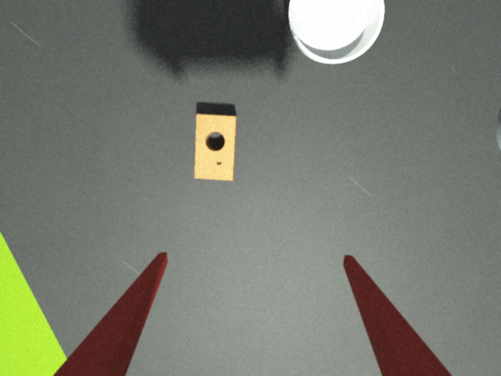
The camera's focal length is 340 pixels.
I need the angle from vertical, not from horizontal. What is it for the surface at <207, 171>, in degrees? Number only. 90
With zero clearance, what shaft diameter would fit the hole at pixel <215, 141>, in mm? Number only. 19
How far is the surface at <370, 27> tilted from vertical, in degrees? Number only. 12
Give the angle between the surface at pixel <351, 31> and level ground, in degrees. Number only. 0
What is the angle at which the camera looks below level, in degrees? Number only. 80
